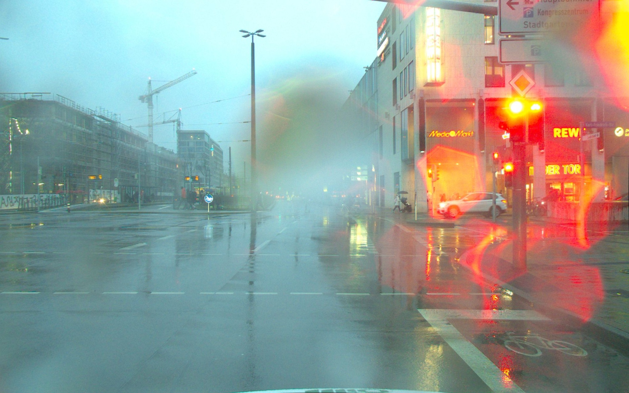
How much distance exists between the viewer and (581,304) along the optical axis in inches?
281

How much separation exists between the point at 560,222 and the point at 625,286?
1649 cm

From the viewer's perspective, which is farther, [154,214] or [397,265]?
[397,265]

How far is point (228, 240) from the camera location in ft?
129

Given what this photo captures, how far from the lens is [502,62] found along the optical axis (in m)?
10.7

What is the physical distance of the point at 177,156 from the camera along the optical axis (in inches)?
1524

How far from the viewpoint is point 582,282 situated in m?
8.97

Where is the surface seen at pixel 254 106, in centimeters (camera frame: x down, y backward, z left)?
(-717, -4586, 569)

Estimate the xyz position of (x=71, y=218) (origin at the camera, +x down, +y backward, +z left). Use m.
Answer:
(1.92, -41.32, 19.40)

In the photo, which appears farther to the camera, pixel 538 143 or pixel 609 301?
pixel 538 143

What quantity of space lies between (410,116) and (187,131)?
68.4 feet

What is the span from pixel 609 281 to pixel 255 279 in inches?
235

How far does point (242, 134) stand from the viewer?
39712 mm

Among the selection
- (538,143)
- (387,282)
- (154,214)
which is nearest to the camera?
(154,214)

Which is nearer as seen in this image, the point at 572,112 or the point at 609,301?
the point at 609,301

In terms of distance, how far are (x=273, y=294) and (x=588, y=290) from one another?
4905 millimetres

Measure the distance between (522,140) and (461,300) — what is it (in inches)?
1755

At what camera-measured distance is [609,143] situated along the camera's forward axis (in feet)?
160

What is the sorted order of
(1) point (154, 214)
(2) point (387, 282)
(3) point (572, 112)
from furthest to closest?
(2) point (387, 282) → (3) point (572, 112) → (1) point (154, 214)

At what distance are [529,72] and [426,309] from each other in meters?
6.02

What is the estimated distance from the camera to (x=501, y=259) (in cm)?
1161

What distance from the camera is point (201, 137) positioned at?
38.9 meters

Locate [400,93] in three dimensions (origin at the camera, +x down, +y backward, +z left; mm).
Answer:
(-10034, -55709, -8507)
